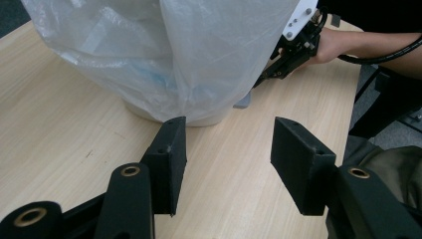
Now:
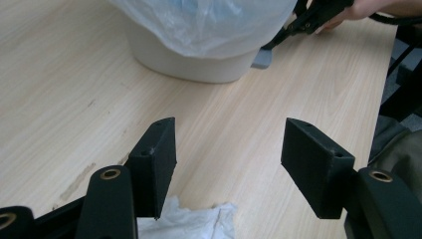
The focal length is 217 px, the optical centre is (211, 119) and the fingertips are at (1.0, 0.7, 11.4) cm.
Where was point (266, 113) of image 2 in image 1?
[247, 149]
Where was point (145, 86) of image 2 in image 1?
[138, 133]
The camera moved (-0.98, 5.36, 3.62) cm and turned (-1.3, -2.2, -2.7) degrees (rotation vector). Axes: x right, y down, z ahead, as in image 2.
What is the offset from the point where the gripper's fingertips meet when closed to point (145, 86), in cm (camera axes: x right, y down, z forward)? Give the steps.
Match in image 1: (138, 133)
Lens distortion: small
Without the rotation = (138, 133) rotated by (1.3, 2.2, 2.7) degrees = (147, 125)
Shift in y = 125 - 86 = 39 px
Pixels from centre = 125 - 119 = 6 px
Depth = (focal length * move down - pixels from centre * move ahead) / shift = (217 * 5.36 - 6 * 3.62) / 39 = (1163.12 - 21.72) / 39 = 1141.4 / 39 = 29.3 cm
Right of the camera = (x - centre x) * depth / focal length = (145 - 211) * 29.3 / 217 = -8.9 cm
Down from the camera = (y - centre y) * depth / focal length = (86 - 119) * 29.3 / 217 = -4.5 cm
From the fingertips = (right, down, depth) - fingertips = (-8.9, -4.5, 29.3) - (1.0, 0.7, 11.4) = (-9.9, -5.2, 17.9) cm
Between the fingers? no
